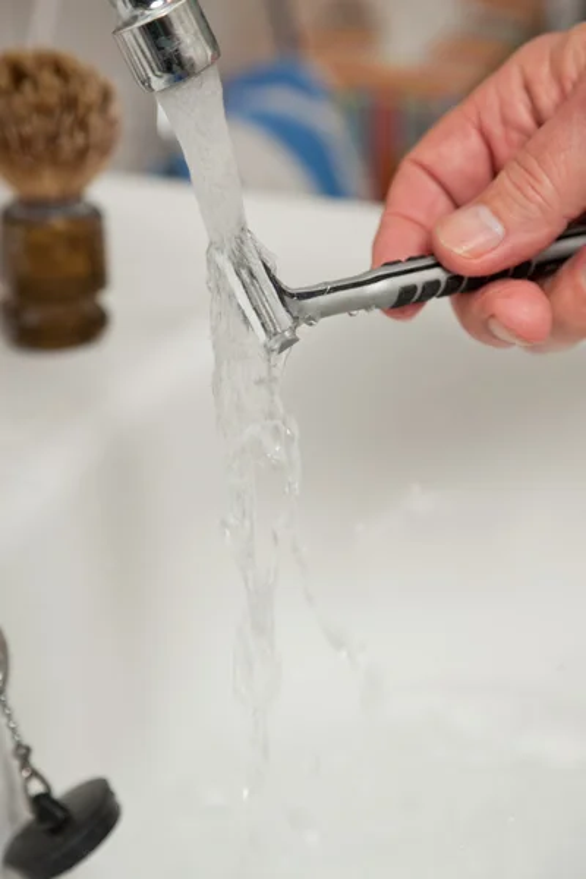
Query: What's the range from the camera to the razor head at [261, 301] (inches)?
Result: 16.8 in
